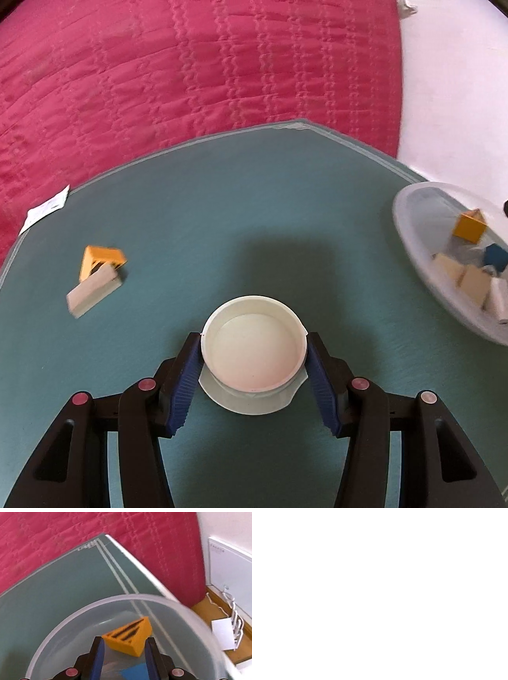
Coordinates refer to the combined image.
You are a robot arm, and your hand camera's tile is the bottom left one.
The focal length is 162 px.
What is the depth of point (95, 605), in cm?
22.8
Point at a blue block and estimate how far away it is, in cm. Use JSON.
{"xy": [138, 677], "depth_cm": 14.5}
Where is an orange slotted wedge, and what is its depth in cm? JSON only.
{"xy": [126, 639], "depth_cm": 16.9}
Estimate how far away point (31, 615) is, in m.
0.34
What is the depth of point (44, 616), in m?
0.32
